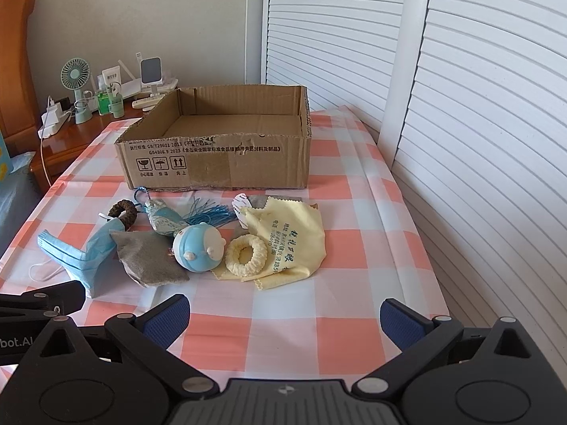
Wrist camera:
Should a gripper that must stay clear of the blue face mask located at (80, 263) avoid moving right from the round blue-and-white toy, as seen by the camera?
Answer:
no
If a sheet slid horizontally across the camera's lens and covered the round blue-and-white toy before the blue face mask, which side did it come in from, left or right?
Answer:
right
